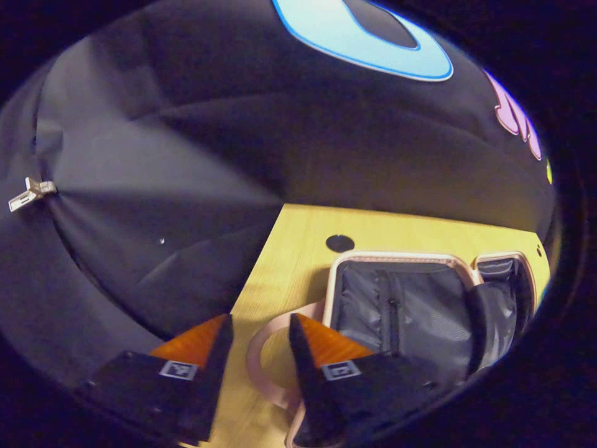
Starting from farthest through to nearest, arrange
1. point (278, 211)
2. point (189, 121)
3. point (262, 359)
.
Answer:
point (278, 211) → point (189, 121) → point (262, 359)

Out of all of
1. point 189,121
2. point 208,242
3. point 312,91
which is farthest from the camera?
point 208,242

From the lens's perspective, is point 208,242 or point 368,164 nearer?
point 368,164

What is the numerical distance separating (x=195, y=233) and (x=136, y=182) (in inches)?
7.47

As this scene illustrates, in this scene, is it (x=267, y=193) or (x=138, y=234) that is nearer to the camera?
(x=138, y=234)

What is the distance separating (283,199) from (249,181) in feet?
0.340

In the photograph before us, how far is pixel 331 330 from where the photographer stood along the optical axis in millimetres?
112

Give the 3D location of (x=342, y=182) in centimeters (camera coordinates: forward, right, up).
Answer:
(40.7, 9.4, 9.7)

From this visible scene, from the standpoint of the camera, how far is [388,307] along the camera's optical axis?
0.212m

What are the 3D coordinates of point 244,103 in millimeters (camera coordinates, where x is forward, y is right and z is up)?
(259, -76, 220)

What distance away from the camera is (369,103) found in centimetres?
24.0

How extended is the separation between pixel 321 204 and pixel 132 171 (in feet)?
1.397

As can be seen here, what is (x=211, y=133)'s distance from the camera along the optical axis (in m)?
0.310

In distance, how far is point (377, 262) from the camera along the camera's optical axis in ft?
0.885

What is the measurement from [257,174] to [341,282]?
0.296 metres

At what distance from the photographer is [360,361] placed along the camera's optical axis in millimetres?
69

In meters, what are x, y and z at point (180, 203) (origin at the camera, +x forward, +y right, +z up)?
(0.366, -0.244, 0.050)

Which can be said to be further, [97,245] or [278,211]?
[278,211]

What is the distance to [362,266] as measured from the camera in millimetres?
263

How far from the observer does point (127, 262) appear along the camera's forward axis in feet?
1.016

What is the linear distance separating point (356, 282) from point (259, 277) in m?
0.158

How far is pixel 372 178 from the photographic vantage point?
38.0 centimetres

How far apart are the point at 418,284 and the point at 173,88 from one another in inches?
20.53
